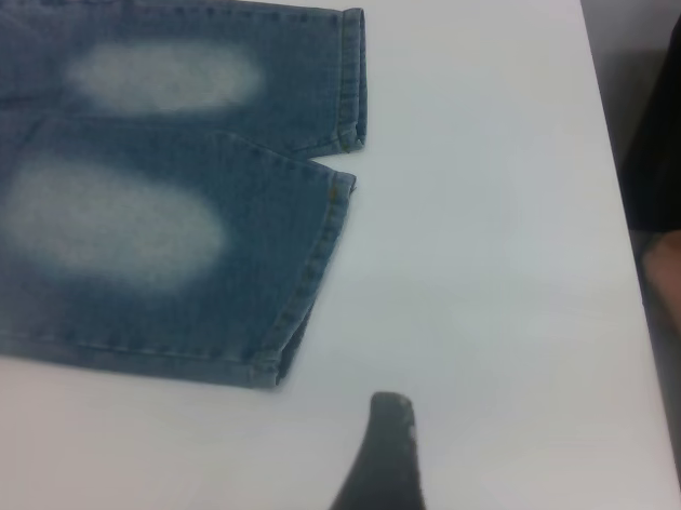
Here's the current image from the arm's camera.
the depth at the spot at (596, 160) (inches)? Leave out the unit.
20.8

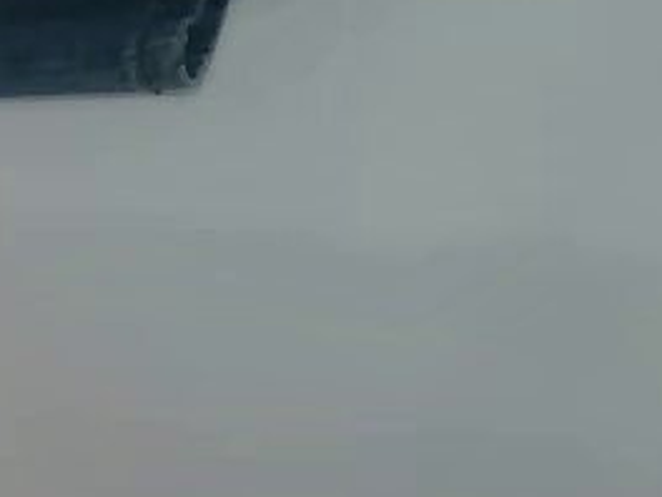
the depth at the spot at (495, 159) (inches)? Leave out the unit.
19.2

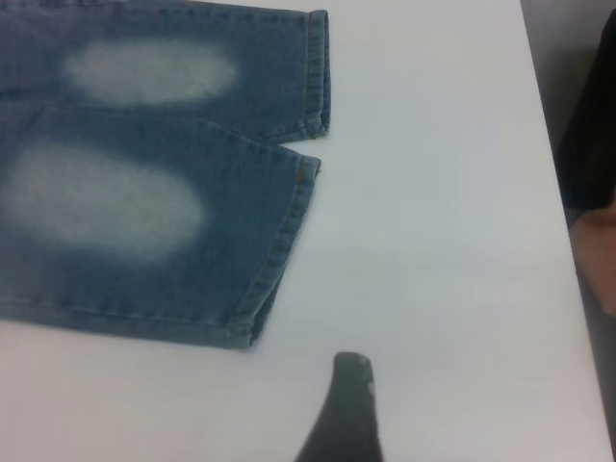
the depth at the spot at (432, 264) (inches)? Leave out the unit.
18.3

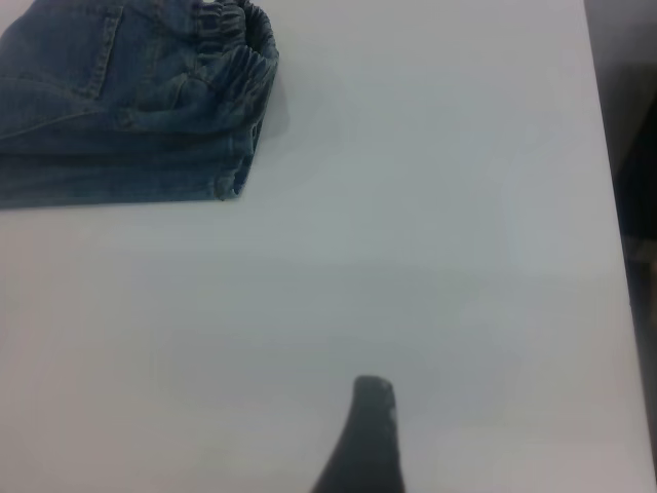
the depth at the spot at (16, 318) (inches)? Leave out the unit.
17.7

